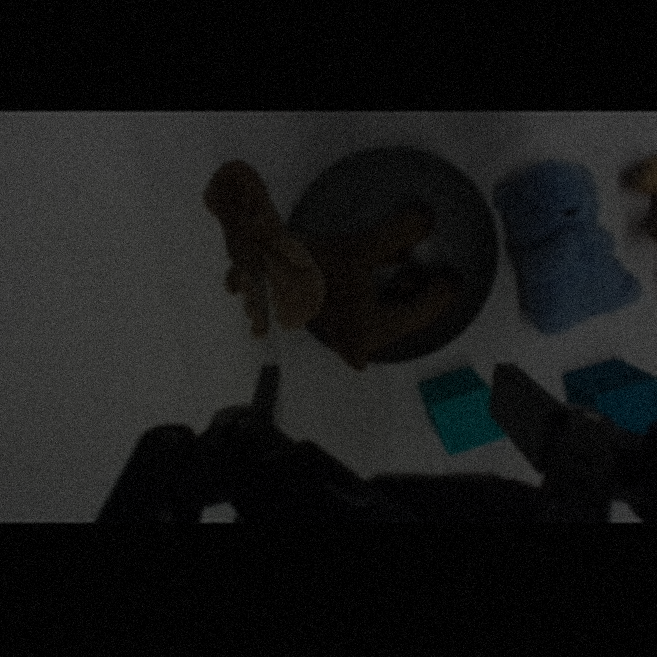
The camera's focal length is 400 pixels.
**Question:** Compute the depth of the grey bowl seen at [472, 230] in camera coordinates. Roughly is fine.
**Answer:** 325 millimetres

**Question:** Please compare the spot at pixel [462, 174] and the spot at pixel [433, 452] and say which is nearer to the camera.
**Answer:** The spot at pixel [462, 174]

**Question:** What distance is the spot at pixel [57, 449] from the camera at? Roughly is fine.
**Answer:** 428 millimetres

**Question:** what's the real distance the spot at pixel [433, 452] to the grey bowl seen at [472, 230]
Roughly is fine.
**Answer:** 237 millimetres

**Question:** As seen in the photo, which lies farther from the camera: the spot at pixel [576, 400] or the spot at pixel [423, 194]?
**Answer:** The spot at pixel [576, 400]

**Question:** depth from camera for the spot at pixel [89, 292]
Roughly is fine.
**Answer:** 381 millimetres

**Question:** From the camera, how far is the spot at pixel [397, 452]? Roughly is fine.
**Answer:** 428 millimetres

